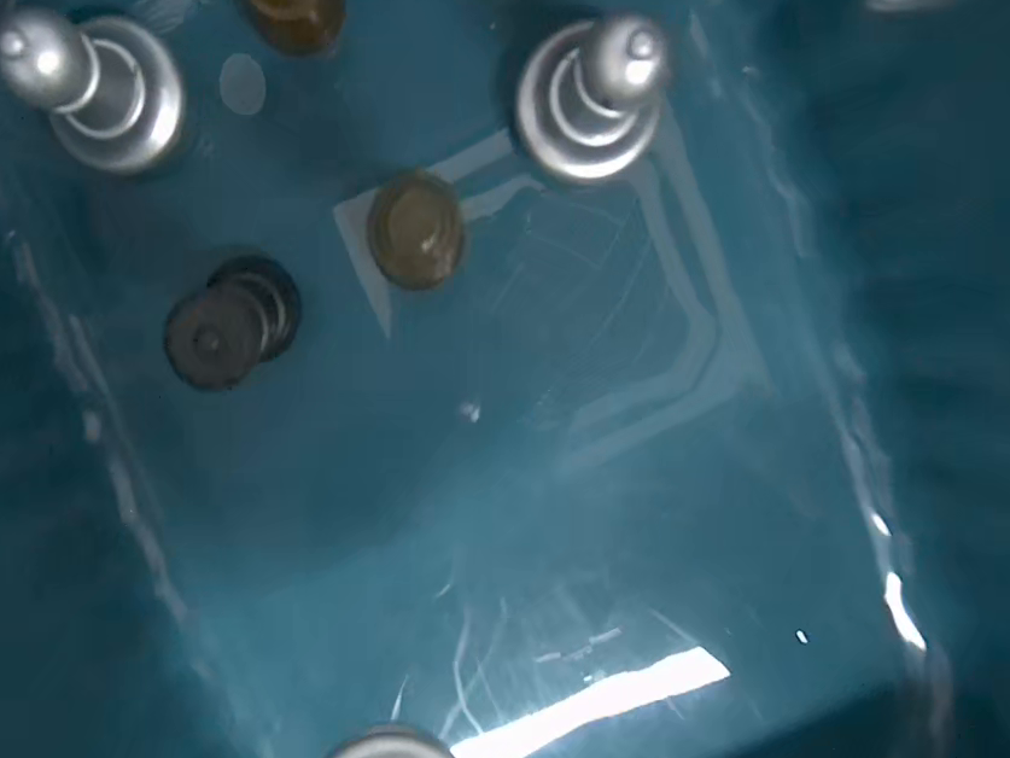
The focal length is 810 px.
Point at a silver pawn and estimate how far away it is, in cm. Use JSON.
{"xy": [97, 74], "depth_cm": 12.4}
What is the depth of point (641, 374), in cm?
15.1
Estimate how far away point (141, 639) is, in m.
0.155
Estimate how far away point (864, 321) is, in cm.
14.2
